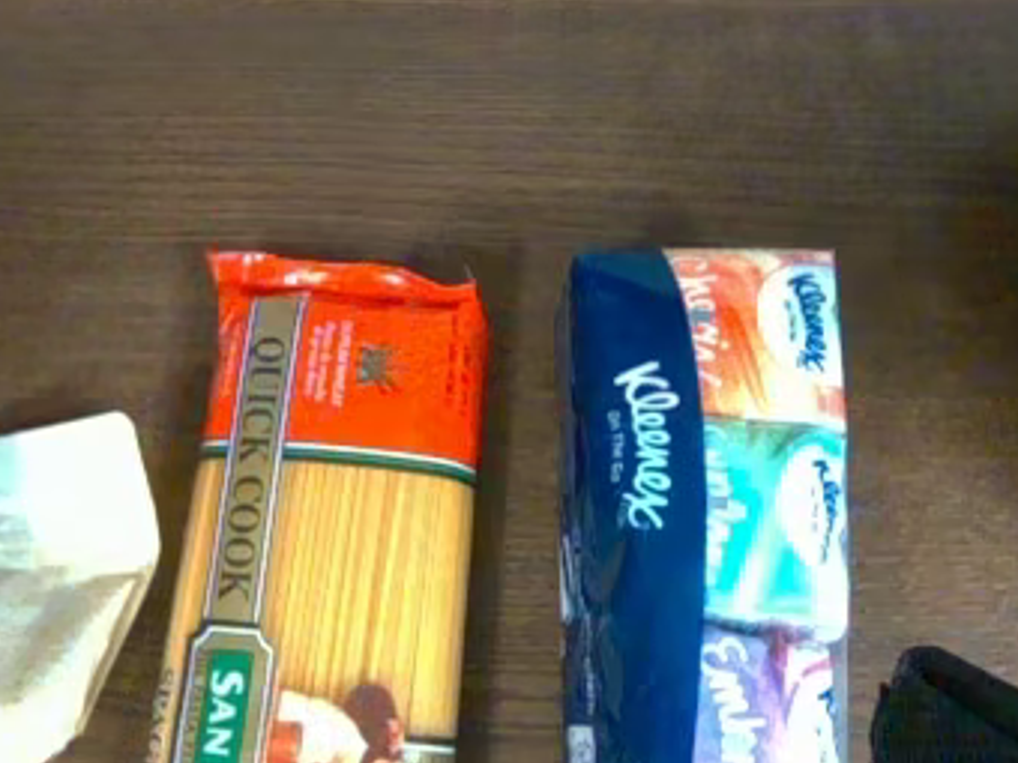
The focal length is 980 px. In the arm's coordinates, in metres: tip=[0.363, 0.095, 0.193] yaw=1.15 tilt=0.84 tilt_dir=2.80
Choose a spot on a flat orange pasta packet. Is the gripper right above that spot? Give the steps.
Flat orange pasta packet: at (336, 570)
Where the gripper would land: (460, 739)
Offset right in the picture ≈ -0.034 m
Offset up in the picture ≈ 0.044 m
Picture right, in the arm's axes = (cos(yaw), sin(yaw)) = (cos(1.15), sin(1.15)) = (0.408, 0.913)
Picture up, in the arm's axes = (-sin(yaw), cos(yaw)) = (-0.913, 0.408)
Move = offset right × picture right + offset up × picture up = -0.034 × (0.408, 0.913) + 0.044 × (-0.913, 0.408) = (-0.054, -0.013) m
Target = tip + move = (0.363, 0.095) + (-0.054, -0.013) = (0.309, 0.082) m
Distance to move = √((-0.054)² + (-0.013)²) = 0.056 m
Lined up (within 0.02 m)? 0.056 ≥ 0.02, so no
